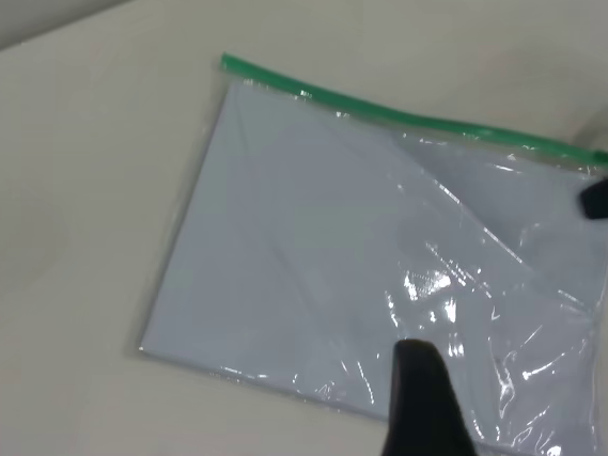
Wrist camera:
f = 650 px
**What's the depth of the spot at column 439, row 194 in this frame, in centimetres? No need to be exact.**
Approximately 50 centimetres.

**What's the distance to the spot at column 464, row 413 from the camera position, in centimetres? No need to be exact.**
The spot at column 464, row 413 sits about 43 centimetres away.

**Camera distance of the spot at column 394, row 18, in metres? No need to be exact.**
Maybe 0.56 metres.

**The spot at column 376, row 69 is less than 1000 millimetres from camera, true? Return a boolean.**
true

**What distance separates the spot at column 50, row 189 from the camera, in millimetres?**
It's roughly 435 millimetres from the lens.

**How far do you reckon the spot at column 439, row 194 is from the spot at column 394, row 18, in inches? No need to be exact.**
approx 7 inches

